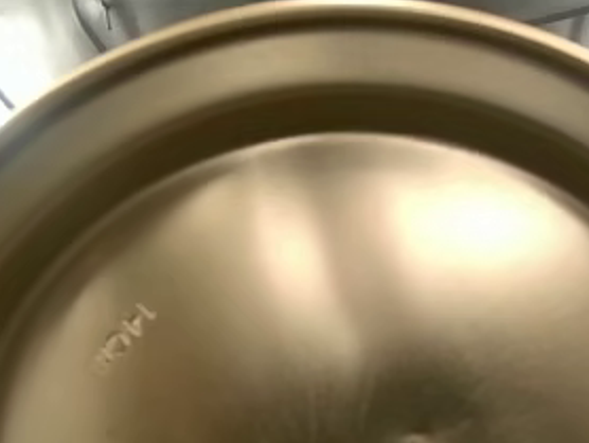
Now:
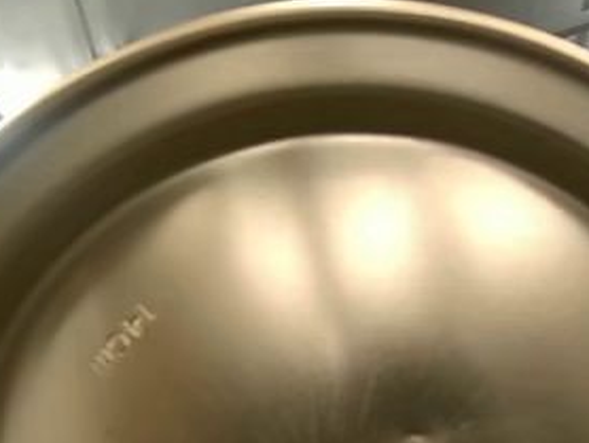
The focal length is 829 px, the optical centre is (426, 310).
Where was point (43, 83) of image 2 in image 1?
[21, 31]
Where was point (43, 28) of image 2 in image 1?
out of view
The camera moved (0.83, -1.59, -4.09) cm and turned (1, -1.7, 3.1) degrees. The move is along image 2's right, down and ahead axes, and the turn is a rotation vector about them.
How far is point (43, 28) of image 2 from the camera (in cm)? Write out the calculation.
Same point in image 1: out of view, so can't triangulate
Depth ≈ 191.5 cm
